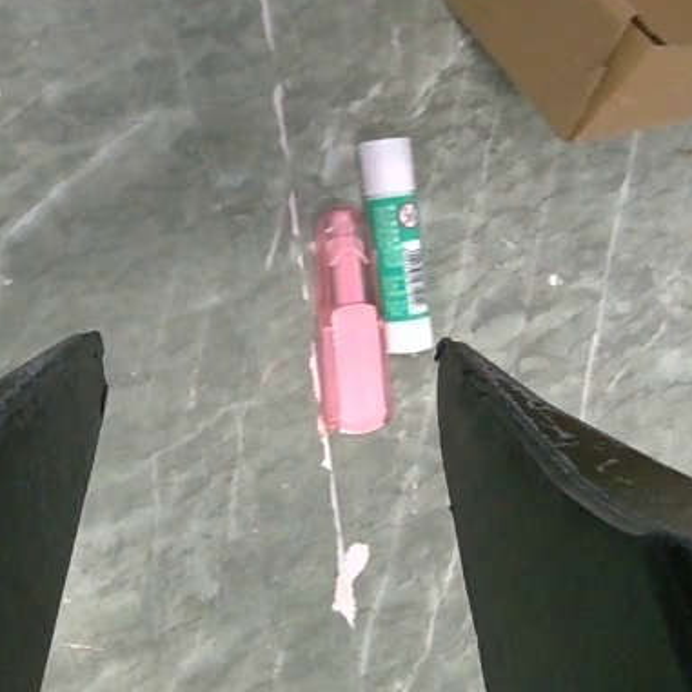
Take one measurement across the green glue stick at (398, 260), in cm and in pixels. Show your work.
Physical size ≈ 8.1 cm
Edge pixels: (383, 141), (411, 353)
Size in the image = √((411 − 383)² + (353 − 141)²) = 214 px
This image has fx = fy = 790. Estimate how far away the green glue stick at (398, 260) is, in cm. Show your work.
Distance = focal length × physical size ÷ size in the image = 790 × 8.1 ÷ 214 = 29.9 cm
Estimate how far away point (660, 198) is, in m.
0.365
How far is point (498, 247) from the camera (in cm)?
33.4
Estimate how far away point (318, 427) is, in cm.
30.5
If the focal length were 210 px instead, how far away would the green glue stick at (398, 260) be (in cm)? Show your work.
Distance = focal length × physical size ÷ size in the image = 210 × 8.1 ÷ 214 = 7.9 cm
